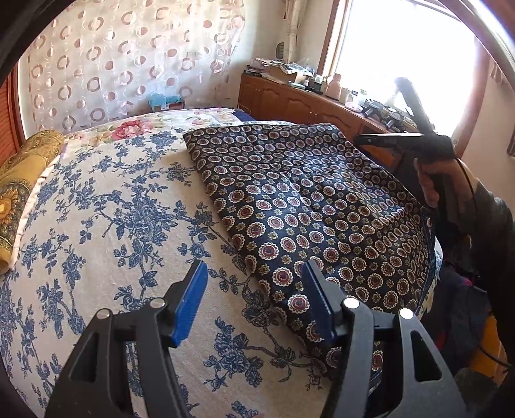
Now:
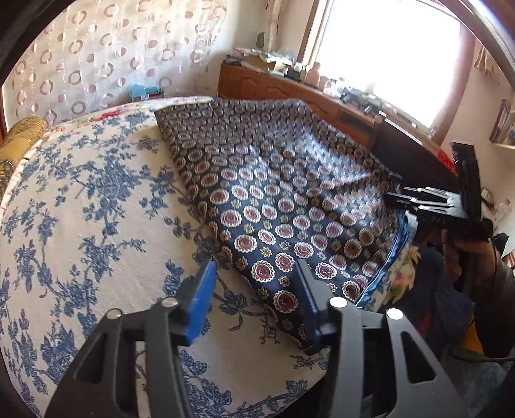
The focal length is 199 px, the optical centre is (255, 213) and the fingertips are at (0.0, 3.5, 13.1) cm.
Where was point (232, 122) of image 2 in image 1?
[267, 149]
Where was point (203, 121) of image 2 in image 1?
[238, 148]
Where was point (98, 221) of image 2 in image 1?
[133, 269]
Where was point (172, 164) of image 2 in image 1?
[209, 202]
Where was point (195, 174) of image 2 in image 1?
[239, 219]
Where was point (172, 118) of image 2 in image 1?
[204, 144]
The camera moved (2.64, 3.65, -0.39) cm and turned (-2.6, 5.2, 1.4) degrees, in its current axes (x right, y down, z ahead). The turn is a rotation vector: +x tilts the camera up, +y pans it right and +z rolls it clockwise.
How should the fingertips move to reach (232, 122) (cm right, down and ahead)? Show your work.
Same point in image 1: (267, 149)
Lens distortion: too large to triangulate
Depth by eye: about 28.3 cm
Right of the camera: about -3.6 cm
Down from the camera: about -14.2 cm
Offset = (right, down, depth) - fingertips = (-3.6, -14.2, 28.3) - (0.0, 3.5, 13.1) = (-3.6, -17.7, 15.2) cm
Would the fingertips close on that exact spot? no
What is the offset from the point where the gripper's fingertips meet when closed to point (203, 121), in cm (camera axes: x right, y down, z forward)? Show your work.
Same point in image 1: (238, 148)
Lens distortion: too large to triangulate
Depth by eye: about 26.8 cm
Right of the camera: about -7.8 cm
Down from the camera: about -13.9 cm
Offset = (right, down, depth) - fingertips = (-7.8, -13.9, 26.8) - (0.0, 3.5, 13.1) = (-7.8, -17.4, 13.7) cm
Would the fingertips close on that exact spot? no
